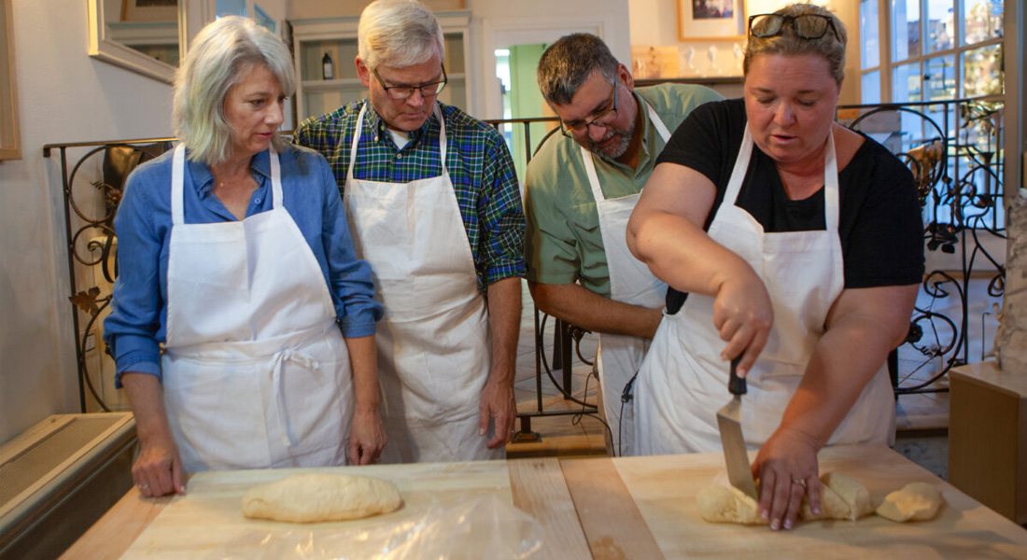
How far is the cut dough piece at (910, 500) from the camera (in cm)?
98.4
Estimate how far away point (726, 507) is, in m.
0.99
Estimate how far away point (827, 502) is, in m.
1.00
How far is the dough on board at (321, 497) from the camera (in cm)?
104.7
